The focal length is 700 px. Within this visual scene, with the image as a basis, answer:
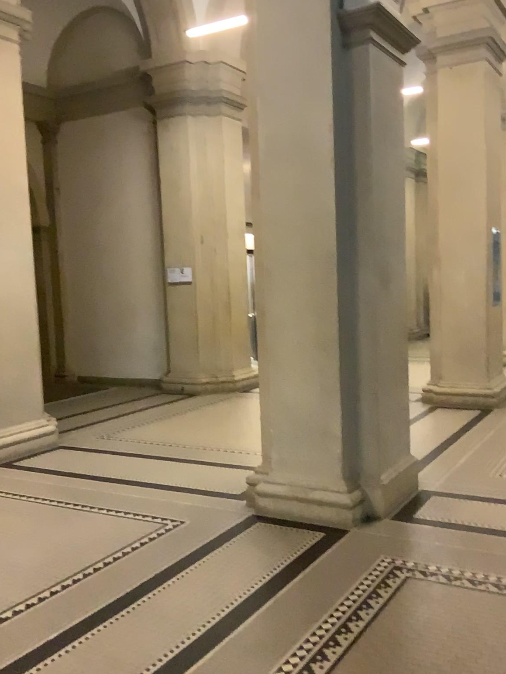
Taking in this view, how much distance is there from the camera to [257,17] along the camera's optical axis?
444 centimetres

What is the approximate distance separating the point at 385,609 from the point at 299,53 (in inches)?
128

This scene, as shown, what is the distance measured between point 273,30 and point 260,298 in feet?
5.61

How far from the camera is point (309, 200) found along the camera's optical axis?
4.37 metres

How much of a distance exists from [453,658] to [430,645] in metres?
0.12

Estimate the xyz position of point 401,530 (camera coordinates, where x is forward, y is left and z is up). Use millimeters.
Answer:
(4208, -899, -1176)

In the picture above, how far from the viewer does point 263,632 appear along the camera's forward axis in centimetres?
308

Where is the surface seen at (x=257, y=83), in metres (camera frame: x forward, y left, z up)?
(4.48, -0.03, 1.64)

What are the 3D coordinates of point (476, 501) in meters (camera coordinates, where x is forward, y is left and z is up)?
(4.67, -1.51, -1.11)

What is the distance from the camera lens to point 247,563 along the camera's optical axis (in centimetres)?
383

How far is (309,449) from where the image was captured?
4.54 m

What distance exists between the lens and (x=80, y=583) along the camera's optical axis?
3.67 meters

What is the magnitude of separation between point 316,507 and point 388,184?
84.7 inches

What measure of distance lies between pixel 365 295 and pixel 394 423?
859mm

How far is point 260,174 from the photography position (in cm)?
454

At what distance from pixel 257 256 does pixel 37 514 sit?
2.27 meters

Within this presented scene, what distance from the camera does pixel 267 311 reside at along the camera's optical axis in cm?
460

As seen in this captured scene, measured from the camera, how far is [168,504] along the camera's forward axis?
4.87m
